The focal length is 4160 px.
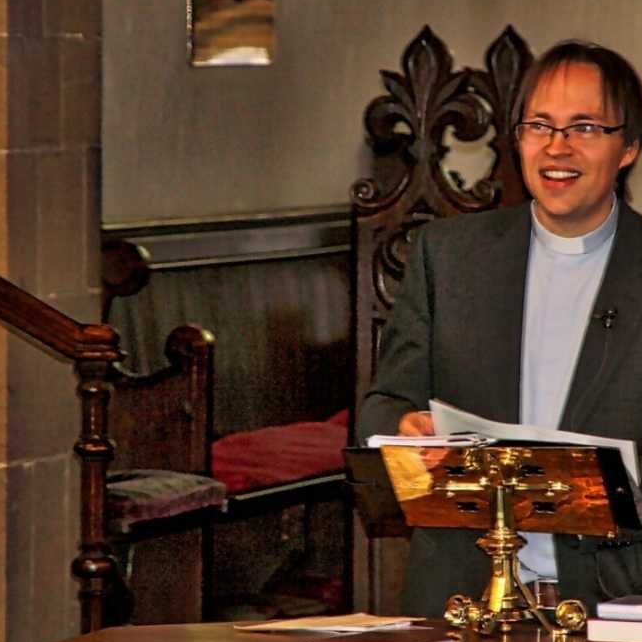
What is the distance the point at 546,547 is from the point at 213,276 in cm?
754

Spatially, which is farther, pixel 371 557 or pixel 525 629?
pixel 371 557

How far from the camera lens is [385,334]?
757 centimetres

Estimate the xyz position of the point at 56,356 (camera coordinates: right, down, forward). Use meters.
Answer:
(-0.68, 0.09, 10.74)

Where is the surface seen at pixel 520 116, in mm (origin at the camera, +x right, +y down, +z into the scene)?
(348, -357, 7247)

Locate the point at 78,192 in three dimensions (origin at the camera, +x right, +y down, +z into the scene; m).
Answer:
(-0.64, -0.34, 10.97)

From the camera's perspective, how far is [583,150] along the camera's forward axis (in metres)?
7.12

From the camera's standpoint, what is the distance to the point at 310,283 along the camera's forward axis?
15.2 metres

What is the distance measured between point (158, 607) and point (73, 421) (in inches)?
35.1

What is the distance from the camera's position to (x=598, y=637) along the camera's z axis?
6353mm

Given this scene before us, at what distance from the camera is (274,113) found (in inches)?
597

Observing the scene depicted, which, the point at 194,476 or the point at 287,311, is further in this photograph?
the point at 287,311

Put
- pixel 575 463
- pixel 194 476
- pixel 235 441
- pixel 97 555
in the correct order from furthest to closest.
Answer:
pixel 235 441 → pixel 194 476 → pixel 97 555 → pixel 575 463

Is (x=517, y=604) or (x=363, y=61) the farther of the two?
(x=363, y=61)

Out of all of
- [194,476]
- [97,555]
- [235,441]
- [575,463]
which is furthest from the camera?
[235,441]

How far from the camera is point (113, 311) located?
44.9 ft

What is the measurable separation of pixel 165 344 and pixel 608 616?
642 cm

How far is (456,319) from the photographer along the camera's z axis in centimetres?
742

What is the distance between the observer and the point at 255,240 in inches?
583

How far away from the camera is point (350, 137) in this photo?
15564 mm

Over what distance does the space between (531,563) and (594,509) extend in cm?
72

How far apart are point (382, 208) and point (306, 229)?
495 cm

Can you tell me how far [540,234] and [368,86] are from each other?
27.0 ft
